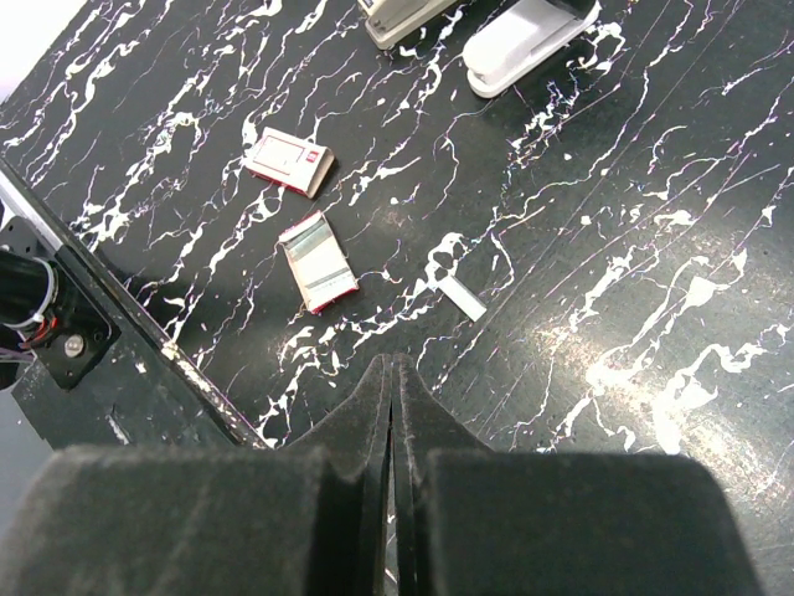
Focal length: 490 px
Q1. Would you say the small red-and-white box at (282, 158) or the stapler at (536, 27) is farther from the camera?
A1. small red-and-white box

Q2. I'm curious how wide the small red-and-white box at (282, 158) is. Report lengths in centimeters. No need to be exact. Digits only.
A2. 4

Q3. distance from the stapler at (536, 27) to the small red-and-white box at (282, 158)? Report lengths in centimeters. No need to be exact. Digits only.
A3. 21

